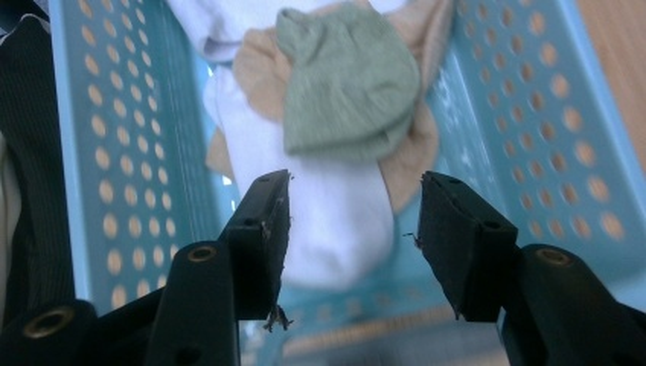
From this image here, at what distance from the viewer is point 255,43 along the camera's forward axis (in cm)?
20.1

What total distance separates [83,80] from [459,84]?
203 millimetres

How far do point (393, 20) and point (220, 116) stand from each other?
124 millimetres

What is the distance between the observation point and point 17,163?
0.746ft

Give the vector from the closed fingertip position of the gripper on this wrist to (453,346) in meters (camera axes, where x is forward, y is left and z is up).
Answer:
(0.001, -0.036, -0.050)

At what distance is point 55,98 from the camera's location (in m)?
0.240

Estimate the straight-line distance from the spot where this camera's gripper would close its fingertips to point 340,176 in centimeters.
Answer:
7.0

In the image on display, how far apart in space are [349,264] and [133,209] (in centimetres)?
10.9

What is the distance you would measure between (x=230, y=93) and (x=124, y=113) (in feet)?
0.192

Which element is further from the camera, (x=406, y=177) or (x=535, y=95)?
(x=406, y=177)

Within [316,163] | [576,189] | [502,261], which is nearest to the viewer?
[502,261]

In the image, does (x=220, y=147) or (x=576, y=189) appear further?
(x=220, y=147)

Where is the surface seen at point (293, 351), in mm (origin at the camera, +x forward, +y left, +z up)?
(126, 11, -64)

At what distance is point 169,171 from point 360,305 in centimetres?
13.2

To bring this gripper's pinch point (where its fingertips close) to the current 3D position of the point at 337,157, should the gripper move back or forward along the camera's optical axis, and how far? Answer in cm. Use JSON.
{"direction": "forward", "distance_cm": 5.3}

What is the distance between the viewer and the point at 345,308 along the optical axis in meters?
0.167

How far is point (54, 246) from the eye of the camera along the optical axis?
0.221 m

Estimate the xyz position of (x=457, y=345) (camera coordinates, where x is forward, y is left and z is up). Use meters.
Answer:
(0.113, -0.047, -0.056)

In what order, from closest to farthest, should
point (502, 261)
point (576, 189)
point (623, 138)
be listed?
point (502, 261)
point (623, 138)
point (576, 189)

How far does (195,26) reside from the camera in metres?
0.201

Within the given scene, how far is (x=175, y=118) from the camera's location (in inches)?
8.34

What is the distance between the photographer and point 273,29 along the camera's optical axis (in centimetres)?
20.4

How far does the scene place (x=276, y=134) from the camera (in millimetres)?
183

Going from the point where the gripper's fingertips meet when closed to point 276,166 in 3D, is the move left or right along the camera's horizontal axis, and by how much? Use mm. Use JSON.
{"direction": "left", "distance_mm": 34}

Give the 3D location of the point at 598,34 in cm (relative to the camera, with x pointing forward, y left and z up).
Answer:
(21.6, -18.1, 9.7)

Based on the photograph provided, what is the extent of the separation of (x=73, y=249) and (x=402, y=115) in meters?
0.155

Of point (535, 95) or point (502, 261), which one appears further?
point (535, 95)
